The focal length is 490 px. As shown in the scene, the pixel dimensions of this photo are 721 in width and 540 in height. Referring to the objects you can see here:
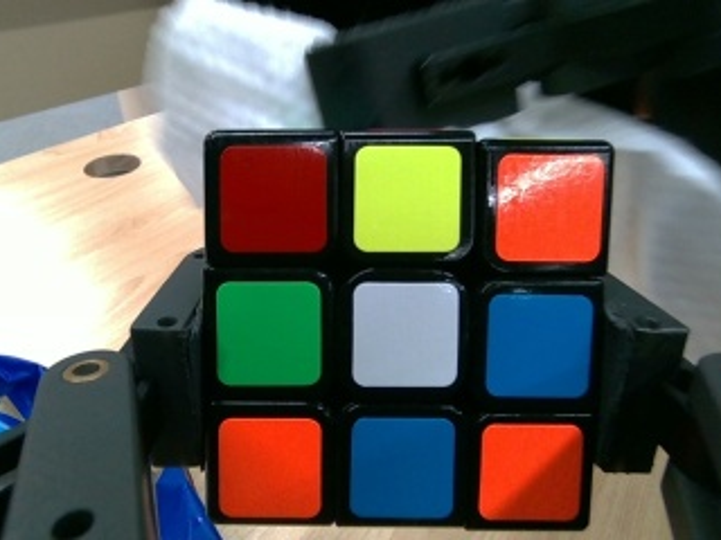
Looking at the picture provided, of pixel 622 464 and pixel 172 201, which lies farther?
pixel 172 201

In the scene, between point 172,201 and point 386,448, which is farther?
point 172,201

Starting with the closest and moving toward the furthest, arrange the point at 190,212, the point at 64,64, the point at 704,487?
the point at 704,487 → the point at 190,212 → the point at 64,64

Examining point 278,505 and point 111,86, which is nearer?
point 278,505

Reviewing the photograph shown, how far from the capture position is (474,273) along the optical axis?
7.4 centimetres

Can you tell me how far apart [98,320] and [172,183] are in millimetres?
170

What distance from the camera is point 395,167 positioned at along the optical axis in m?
0.070

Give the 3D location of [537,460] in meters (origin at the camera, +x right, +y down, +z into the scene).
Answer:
(0.026, 0.028, 0.073)

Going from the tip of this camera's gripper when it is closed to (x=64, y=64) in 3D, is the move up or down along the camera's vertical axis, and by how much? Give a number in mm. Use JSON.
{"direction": "up", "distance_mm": 643}

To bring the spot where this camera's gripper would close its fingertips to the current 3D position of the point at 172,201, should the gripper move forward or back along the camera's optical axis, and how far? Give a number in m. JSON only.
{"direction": "forward", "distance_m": 0.271}

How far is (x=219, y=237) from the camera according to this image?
0.071 metres

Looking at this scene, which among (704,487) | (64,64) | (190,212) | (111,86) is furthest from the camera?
(111,86)

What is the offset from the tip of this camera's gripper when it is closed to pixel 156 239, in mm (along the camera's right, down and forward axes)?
(-148, -23, 226)

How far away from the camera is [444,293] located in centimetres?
7.2

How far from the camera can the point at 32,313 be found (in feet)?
0.896

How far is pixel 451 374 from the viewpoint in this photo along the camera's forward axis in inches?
2.84

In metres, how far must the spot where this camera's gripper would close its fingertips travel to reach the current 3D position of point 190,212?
0.294

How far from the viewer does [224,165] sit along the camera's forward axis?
0.069 m

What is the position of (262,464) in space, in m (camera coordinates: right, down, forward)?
(-0.015, 0.029, 0.072)

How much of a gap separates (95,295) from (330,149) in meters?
0.271

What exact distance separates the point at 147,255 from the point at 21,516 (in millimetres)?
304

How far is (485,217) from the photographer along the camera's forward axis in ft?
0.235

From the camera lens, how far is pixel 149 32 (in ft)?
5.377

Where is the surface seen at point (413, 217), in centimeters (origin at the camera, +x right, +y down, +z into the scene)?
(0.7, -0.8, 7.1)

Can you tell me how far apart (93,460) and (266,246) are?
3.5cm

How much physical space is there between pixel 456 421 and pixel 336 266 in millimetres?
29
